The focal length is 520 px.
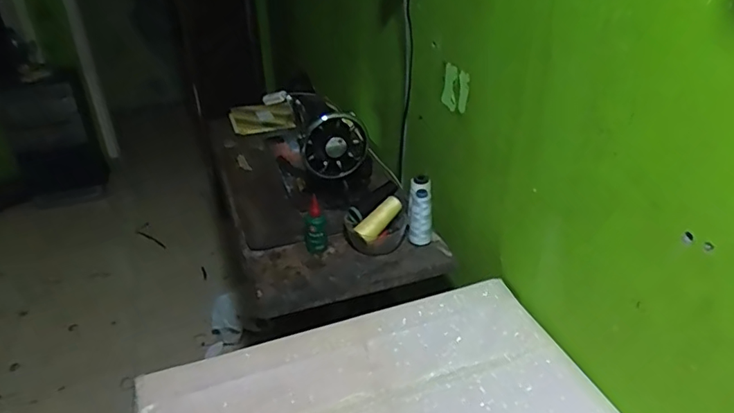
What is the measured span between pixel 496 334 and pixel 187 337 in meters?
1.307

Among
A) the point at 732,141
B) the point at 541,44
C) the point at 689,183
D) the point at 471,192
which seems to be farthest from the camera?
the point at 471,192

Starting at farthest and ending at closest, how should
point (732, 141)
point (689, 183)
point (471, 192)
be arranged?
point (471, 192) → point (689, 183) → point (732, 141)

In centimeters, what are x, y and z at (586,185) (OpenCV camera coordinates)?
(28.2, -2.7, 67.0)

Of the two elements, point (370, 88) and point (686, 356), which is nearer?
point (686, 356)

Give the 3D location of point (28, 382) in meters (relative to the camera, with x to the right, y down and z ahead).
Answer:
(-1.032, 0.536, 1.596)

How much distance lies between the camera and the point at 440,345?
810 mm

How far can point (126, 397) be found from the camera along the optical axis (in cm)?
159.2

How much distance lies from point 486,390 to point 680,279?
303 mm

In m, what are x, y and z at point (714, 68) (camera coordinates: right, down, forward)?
(0.321, -0.128, 0.484)

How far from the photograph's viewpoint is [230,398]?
731 mm

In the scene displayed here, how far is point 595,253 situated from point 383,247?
16.23 inches

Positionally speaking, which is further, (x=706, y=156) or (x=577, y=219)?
(x=577, y=219)

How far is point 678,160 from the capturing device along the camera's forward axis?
54.0cm

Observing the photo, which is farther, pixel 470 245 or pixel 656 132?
pixel 470 245

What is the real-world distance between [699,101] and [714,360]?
0.273m

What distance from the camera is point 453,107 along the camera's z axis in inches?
38.29

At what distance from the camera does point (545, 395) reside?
72.9cm

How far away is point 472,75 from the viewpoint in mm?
904

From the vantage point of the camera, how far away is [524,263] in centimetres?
88.8

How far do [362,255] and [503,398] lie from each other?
0.373 meters

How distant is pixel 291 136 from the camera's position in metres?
1.368

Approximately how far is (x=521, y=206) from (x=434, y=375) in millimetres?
299
